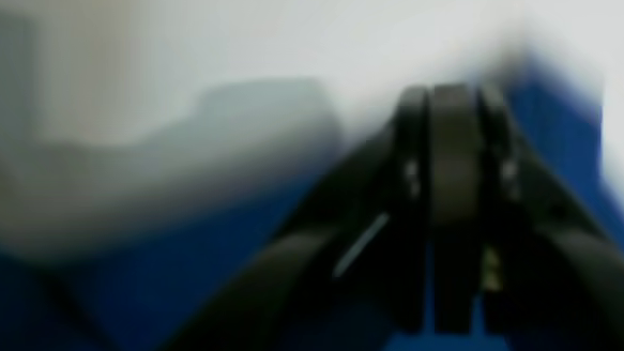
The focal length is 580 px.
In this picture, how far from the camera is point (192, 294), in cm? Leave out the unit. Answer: 16.3
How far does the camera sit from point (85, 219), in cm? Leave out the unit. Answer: 16.3
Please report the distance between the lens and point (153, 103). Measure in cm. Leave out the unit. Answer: 16.3
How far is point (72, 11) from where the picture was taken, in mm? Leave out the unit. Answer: 163
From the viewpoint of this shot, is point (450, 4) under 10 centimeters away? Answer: no
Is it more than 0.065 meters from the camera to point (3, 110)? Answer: yes
